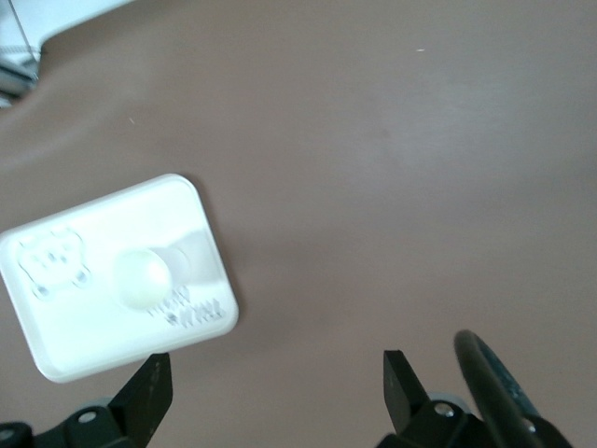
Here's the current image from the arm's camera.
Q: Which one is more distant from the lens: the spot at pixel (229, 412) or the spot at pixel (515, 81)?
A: the spot at pixel (229, 412)
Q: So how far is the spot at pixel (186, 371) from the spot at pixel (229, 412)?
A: Around 3.2 inches, point to point.
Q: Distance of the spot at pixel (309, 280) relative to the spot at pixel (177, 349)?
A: Roughly 8.3 inches.
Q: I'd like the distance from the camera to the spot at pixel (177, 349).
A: 19.7 inches or so.
